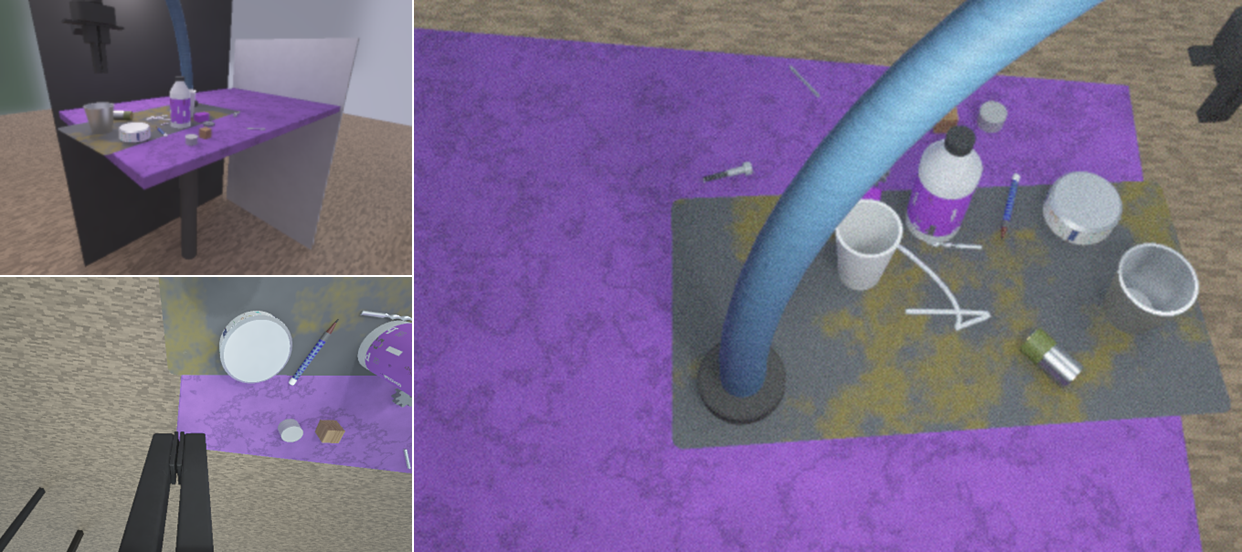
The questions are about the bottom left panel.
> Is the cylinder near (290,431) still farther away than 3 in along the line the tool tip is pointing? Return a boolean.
True
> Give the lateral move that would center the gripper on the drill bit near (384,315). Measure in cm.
Should be 23.3 cm right.
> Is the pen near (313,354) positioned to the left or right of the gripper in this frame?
right
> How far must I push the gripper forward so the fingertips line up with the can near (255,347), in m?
Still 0.144 m.
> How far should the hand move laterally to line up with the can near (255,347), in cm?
Approximately 7.9 cm right.
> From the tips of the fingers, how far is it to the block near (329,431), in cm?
approx 29.1 cm
